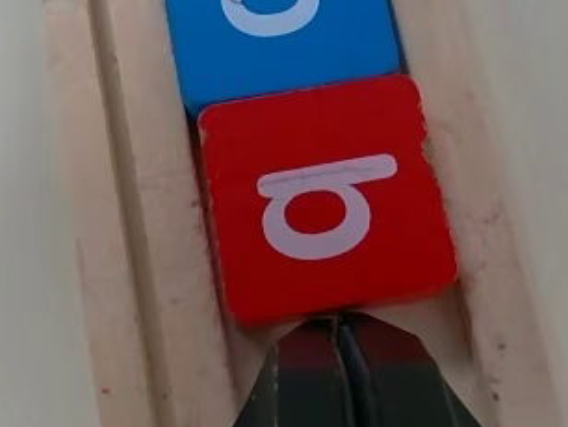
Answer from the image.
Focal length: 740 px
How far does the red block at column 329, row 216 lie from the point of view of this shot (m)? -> Close to 0.094 metres.
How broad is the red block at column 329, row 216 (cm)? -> I'd say 2.9 centimetres.
